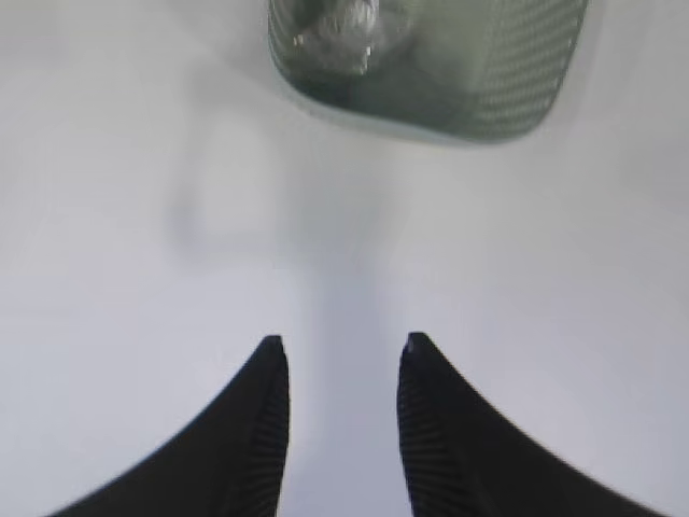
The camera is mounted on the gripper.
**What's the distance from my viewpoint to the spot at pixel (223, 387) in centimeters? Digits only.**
33.4

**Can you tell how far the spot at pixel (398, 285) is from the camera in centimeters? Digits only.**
34.4

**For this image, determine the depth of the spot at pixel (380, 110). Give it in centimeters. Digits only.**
33.8

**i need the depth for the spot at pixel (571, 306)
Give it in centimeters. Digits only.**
35.8

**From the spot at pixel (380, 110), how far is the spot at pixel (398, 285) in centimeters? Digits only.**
11.4

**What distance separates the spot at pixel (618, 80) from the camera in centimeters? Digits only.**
35.3

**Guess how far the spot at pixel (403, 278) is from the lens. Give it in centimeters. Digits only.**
34.4

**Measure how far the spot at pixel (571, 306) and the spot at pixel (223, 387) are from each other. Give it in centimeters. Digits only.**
23.5

